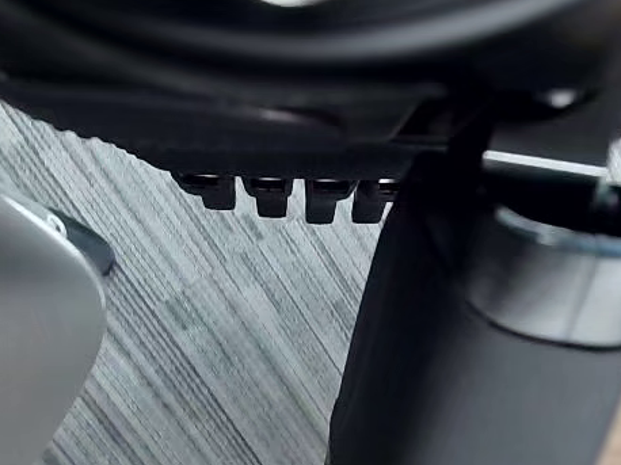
Range to the surface at 339,404, in inches? Leave out the unit. 3.1
Depth to the surface at 113,220, please. Report lengths in inches. Leave out the unit. 20.6
What distance separates the surface at 134,269 from the camera, in inches? Leave out the unit. 20.8
